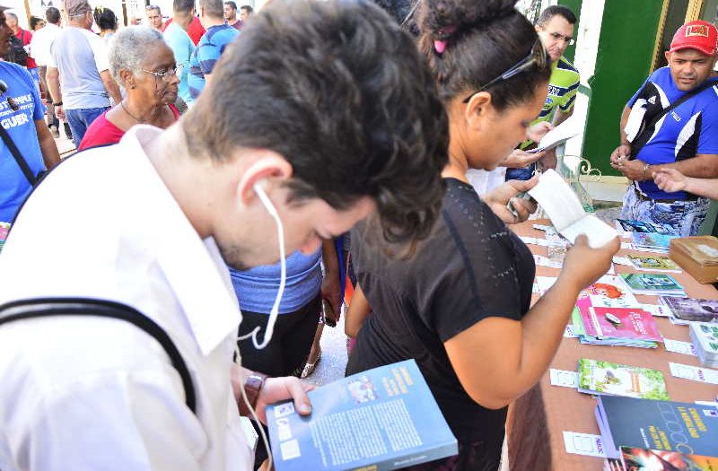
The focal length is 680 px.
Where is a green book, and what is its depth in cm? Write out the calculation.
Location: (620, 380)
Edge pixels: (578, 373), (665, 388)
Size in the image = sqrt((665 - 578)**2 + (388 - 373)**2) = 88 px
True size ~ 14.4 cm
Depth = focal length * true size / size in the image = 680 * 14.4 / 88 = 111.3 cm
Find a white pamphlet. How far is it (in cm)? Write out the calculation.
Location: (569, 211)
Edge pixels: (538, 182), (604, 244)
Size in the image = sqrt((604 - 538)**2 + (244 - 182)**2) = 91 px
True size ~ 14.9 cm
Depth = focal length * true size / size in the image = 680 * 14.9 / 91 = 111.3 cm
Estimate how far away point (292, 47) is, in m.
0.574
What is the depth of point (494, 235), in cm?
81.4
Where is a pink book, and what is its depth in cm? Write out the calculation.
Location: (620, 323)
Edge pixels: (581, 317), (657, 328)
Size in the image = sqrt((657 - 581)**2 + (328 - 317)**2) = 77 px
True size ~ 14.4 cm
Depth = focal length * true size / size in the image = 680 * 14.4 / 77 = 127.2 cm
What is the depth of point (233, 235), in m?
0.631
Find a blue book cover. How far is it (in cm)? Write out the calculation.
Location: (363, 424)
Edge pixels: (270, 437), (441, 414)
Size in the image = sqrt((441 - 270)**2 + (437 - 414)**2) = 173 px
True size ~ 20.9 cm
Depth = focal length * true size / size in the image = 680 * 20.9 / 173 = 82.2 cm
